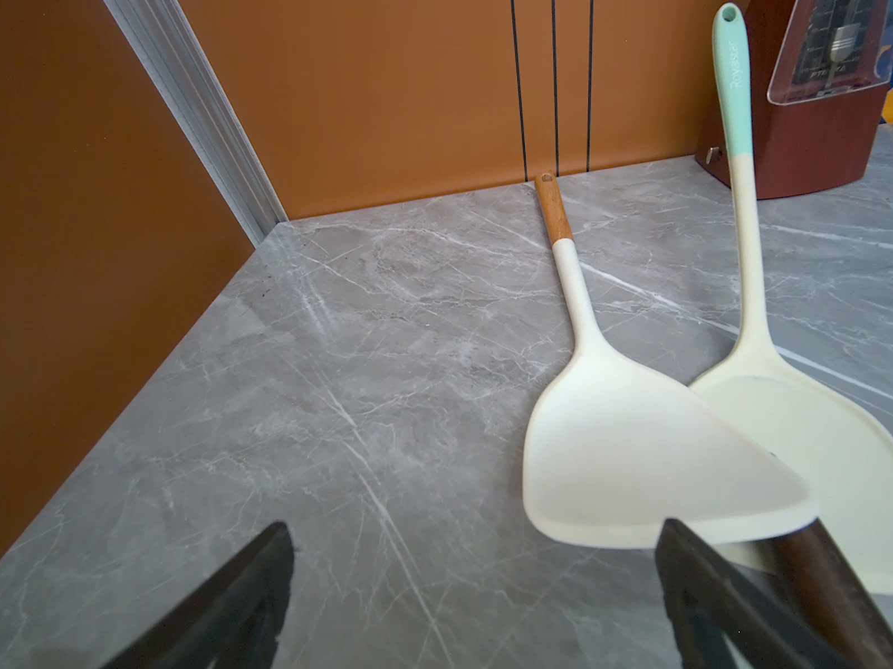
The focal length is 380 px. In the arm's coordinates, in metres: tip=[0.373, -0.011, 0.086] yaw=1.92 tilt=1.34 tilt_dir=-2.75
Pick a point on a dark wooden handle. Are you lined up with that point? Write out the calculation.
Dark wooden handle: pixel (836, 605)
Where the gripper would land if lowered straight down: (506, 625)
Error right in the image ≈ 0.105 m
Error up in the image ≈ -0.003 m
Image right, in the arm's axes = (cos(yaw), sin(yaw)) = (cos(1.92), sin(1.92)) = (-0.342, 0.940)
Image up, in the arm's axes = (-sin(yaw), cos(yaw)) = (-0.940, -0.342)
Move = error right × image right + error up × image up = 0.105 × (-0.342, 0.940) + (-0.003) × (-0.940, -0.342) = (-0.033, 0.100) m
New position = tip + move = (0.373, -0.011) + (-0.033, 0.100) = (0.340, 0.089) m
Distance to move = √((-0.033)² + 0.100²) = 0.105 m
Lined up (within 0.02 m)? 0.105 ≥ 0.02, so no
